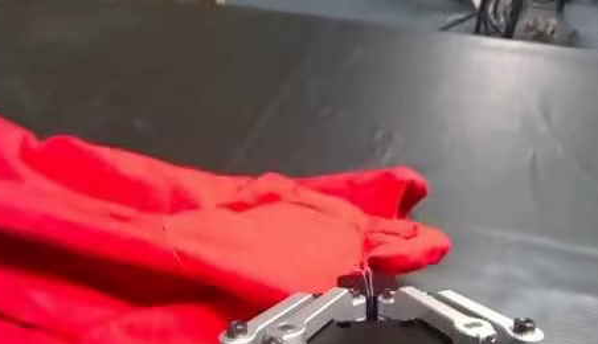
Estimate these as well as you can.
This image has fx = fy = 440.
Find the depth of the spot at (x=364, y=167).
=> About 357 millimetres from the camera.
What's the range from the camera to the spot at (x=433, y=20)?
=> It's about 2687 millimetres away.
how far away is the spot at (x=323, y=0) from the camera in this shot
=> The depth is 3018 millimetres.
From where the camera is, is the spot at (x=298, y=170) the more distant one compared to the spot at (x=474, y=78)? Answer yes or no.
=> No.
